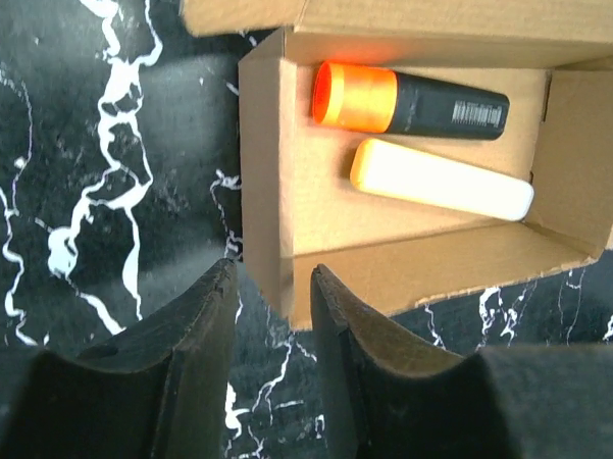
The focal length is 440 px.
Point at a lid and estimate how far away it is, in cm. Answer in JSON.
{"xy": [600, 5], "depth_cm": 15.7}
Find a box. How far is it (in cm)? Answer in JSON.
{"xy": [537, 35], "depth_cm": 16.4}
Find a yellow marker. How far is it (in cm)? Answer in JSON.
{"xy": [399, 172], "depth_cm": 20.2}
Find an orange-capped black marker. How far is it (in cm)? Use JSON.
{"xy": [368, 99], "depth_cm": 18.6}
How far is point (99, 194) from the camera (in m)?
0.176
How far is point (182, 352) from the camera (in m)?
0.074
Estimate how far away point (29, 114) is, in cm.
15.9
